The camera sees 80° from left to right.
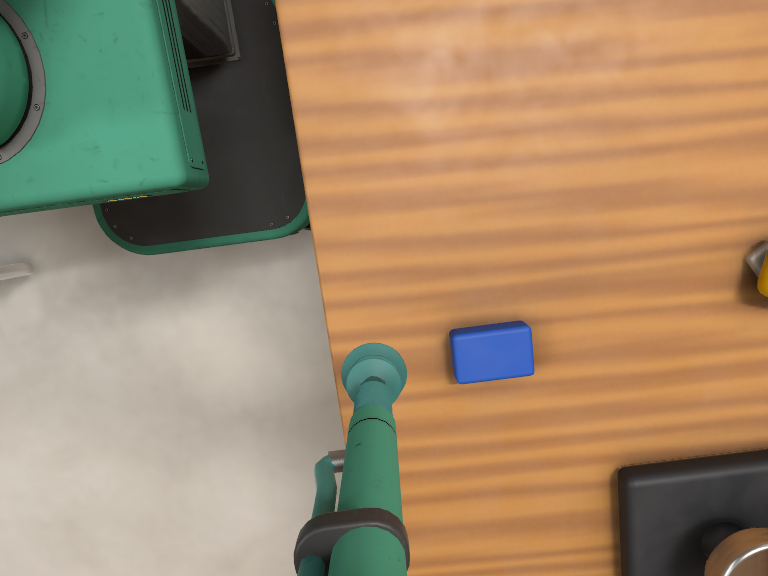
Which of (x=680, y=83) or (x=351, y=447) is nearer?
(x=351, y=447)

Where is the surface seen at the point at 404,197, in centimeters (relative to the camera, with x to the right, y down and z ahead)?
(1.5, -6.8, 33.9)

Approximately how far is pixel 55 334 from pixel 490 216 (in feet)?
4.678

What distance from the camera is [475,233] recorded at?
34.4 centimetres

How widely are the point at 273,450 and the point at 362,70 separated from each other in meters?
1.285

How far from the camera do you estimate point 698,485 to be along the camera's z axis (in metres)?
0.358

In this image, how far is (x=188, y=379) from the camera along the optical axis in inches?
52.76

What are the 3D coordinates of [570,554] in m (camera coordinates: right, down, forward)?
(0.162, 0.232, 0.395)

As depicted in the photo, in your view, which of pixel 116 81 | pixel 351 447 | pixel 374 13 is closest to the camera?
pixel 351 447

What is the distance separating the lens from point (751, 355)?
14.34 inches

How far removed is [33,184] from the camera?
440mm

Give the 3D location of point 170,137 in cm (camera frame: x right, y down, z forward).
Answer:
(-20.5, -14.4, 43.5)

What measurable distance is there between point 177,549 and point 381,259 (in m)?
1.533

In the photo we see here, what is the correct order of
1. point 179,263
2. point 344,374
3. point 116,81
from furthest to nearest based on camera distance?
point 179,263, point 116,81, point 344,374

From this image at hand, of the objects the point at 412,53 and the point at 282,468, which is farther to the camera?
the point at 282,468

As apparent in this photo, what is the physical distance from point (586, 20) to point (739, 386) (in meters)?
0.309

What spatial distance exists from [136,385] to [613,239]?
4.544ft

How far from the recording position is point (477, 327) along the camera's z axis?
1.145 feet

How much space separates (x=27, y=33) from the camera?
1.359 feet

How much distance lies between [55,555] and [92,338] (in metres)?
0.741

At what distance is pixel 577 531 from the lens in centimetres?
39.1

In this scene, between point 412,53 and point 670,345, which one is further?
point 670,345

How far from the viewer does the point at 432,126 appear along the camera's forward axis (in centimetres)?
33.0
